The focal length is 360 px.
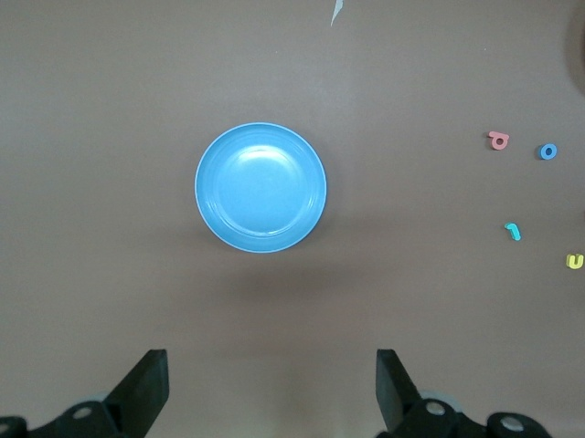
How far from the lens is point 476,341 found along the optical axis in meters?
0.618

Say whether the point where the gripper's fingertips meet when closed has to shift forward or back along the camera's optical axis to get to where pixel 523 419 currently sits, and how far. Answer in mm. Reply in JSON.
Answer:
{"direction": "back", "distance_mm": 69}

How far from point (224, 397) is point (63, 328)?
301mm

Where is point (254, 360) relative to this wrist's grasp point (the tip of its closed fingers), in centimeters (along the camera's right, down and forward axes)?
(-6.1, 17.9, 45.3)

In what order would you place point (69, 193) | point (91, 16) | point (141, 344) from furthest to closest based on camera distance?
point (141, 344), point (69, 193), point (91, 16)

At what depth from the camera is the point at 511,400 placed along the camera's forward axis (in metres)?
0.643

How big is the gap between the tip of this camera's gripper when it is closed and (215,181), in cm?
41.7

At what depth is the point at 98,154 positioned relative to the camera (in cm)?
54.3

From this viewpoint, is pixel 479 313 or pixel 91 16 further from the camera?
pixel 479 313

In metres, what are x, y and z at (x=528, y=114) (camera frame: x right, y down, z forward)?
(0.362, -0.168, 0.544)

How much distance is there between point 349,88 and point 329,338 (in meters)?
0.413

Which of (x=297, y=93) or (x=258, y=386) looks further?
(x=258, y=386)

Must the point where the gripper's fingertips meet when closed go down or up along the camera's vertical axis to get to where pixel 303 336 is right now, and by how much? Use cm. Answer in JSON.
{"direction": "down", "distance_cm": 13.3}

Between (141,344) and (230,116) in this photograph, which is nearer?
(230,116)

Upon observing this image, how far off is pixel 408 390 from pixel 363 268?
47.8 cm

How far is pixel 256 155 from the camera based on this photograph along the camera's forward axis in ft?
1.780

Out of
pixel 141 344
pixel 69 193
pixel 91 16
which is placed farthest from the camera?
pixel 141 344

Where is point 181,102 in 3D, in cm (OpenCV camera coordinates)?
(-17.2, -18.2, 53.1)

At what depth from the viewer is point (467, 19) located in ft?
1.694

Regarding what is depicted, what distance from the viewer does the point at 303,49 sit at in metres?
0.520

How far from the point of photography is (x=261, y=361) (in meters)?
0.618

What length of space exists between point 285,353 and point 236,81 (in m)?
0.453

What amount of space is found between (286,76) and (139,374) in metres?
0.487

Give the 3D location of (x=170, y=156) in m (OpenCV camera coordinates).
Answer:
(-0.193, -0.103, 0.546)

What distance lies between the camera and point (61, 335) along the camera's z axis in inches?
23.66

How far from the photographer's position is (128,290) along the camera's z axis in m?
0.588

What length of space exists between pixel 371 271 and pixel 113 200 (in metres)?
0.431
